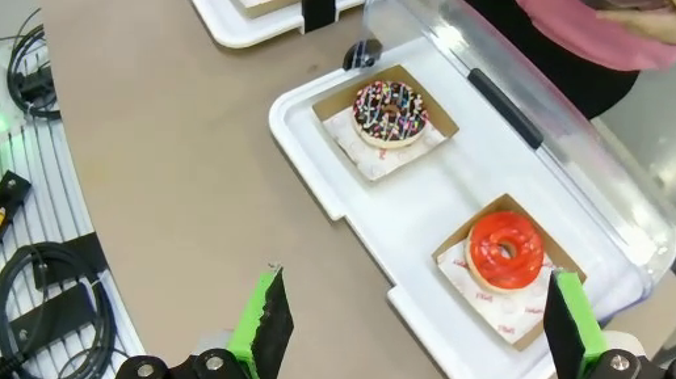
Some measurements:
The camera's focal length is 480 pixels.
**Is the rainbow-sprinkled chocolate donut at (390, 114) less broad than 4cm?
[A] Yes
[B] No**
B

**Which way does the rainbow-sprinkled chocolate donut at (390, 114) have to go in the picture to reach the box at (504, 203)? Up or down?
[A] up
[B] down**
B

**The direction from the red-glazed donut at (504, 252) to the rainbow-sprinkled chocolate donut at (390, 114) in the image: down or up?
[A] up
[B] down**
A

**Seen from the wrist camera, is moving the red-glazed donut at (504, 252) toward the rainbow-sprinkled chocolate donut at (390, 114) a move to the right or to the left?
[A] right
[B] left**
B

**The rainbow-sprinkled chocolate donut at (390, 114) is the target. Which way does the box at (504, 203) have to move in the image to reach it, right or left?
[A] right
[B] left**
B

